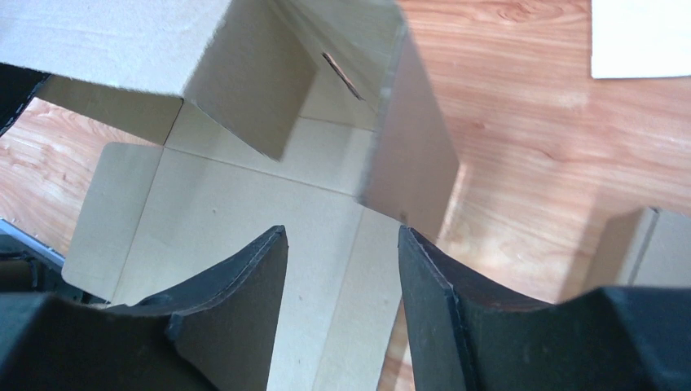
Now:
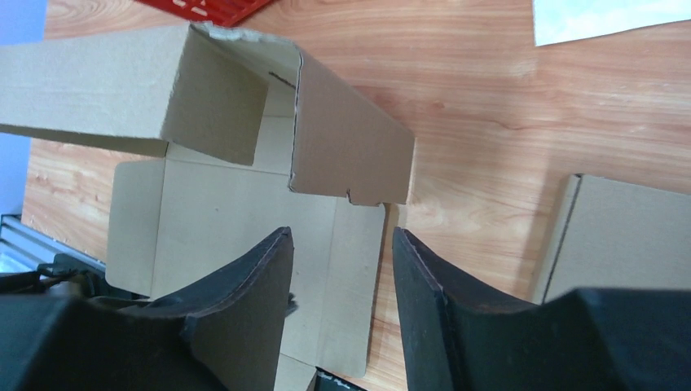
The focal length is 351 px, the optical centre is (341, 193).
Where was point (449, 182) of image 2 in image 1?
[481, 207]
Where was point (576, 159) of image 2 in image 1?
[626, 199]
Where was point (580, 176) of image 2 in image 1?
[657, 211]
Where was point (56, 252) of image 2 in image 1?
[1, 232]
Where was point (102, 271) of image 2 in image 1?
[51, 261]
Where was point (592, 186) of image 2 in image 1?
[671, 224]
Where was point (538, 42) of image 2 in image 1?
[593, 75]
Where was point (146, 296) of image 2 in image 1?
[104, 299]
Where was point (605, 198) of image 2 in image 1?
[687, 239]
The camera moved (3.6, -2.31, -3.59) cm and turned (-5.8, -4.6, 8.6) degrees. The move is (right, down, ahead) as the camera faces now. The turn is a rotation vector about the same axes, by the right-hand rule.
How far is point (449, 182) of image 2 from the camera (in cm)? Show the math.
In image 1: (481, 207)
Lens distortion: small
Without the rotation = (481, 207) rotated by (5.8, 4.6, -8.6) degrees = (513, 147)
Shift in x = 513 − 449 = 64 px
Pixels from centre = 513 − 341 = 172 px
Depth = (focal length × move right − pixels from centre × move ahead) ÷ shift = (351 × 3.6 − 172 × (-3.59)) ÷ 64 = (1263.6 − (-617.48)) ÷ 64 = 1881.08 ÷ 64 = 29.4 cm
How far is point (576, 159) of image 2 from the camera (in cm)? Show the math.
In image 1: (626, 199)
Lens distortion: small
Without the rotation = (626, 199) rotated by (5.8, 4.6, -8.6) degrees = (674, 114)
Shift in x = 674 − 576 = 98 px
Pixels from centre = 674 − 341 = 333 px
Depth = (focal length × move right − pixels from centre × move ahead) ÷ shift = (351 × 3.6 − 333 × (-3.59)) ÷ 98 = (1263.6 − (-1195.47)) ÷ 98 = 2459.07 ÷ 98 = 25.1 cm
